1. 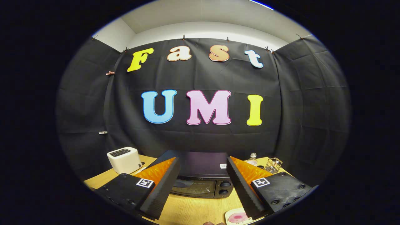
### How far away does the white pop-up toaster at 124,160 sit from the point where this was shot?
About 38.7 centimetres.

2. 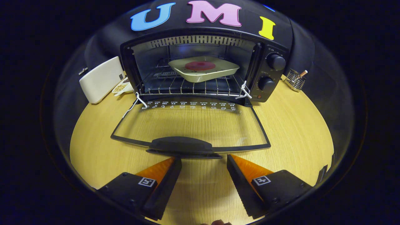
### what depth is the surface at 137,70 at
About 16.7 centimetres.

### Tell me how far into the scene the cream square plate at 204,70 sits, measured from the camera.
About 19.4 centimetres.

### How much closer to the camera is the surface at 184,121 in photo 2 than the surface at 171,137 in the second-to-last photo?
58.6 centimetres.

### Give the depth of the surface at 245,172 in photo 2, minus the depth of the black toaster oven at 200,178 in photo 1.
-17.3 centimetres.

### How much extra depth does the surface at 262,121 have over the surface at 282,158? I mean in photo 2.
About 7.0 centimetres.

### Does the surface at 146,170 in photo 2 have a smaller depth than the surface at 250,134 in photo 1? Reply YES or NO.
YES.

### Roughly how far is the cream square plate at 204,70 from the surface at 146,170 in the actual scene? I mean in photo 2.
About 22.2 centimetres.

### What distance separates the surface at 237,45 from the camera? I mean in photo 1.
About 81.3 centimetres.

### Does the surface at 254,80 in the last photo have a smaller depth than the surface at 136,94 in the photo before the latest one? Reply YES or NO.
YES.

